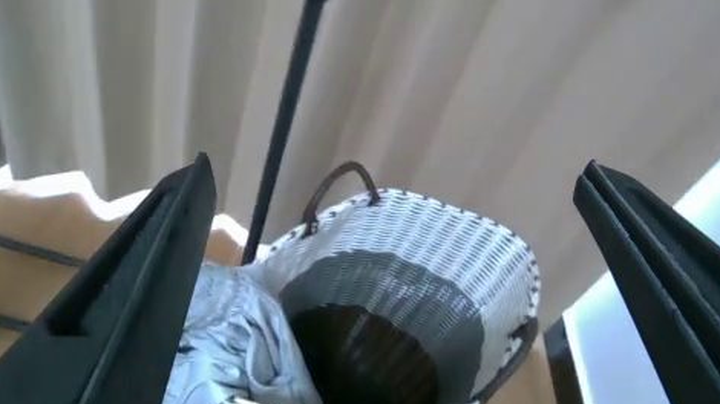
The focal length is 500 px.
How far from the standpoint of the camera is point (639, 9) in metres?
0.776

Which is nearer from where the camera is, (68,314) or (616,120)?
(68,314)

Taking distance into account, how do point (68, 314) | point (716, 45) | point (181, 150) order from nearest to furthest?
point (68, 314)
point (716, 45)
point (181, 150)

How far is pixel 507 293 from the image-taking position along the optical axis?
79.4 centimetres

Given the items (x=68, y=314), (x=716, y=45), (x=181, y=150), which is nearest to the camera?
(x=68, y=314)

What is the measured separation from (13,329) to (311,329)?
0.519 m

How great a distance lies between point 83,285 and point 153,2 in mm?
792

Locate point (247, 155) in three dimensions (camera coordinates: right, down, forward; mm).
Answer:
(-223, -93, 999)

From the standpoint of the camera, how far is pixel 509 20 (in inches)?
31.24

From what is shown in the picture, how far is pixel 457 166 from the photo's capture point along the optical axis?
1.002 metres

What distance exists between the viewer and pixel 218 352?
49.3cm

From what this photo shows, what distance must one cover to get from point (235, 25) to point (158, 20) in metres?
0.129

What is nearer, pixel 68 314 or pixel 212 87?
pixel 68 314

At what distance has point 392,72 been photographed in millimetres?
858

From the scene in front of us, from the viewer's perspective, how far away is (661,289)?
12.6 cm

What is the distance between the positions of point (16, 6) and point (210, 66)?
1.044 ft

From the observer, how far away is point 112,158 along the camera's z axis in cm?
104.0

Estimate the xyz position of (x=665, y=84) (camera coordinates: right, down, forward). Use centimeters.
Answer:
(54.0, -20.7, 86.4)

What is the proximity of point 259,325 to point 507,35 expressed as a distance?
0.603 metres

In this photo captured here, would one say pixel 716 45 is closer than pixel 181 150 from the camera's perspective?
Yes

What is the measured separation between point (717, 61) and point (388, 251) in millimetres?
638

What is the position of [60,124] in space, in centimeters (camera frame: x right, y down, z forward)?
(-58.6, -15.2, 97.5)

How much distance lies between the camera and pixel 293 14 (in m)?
0.795
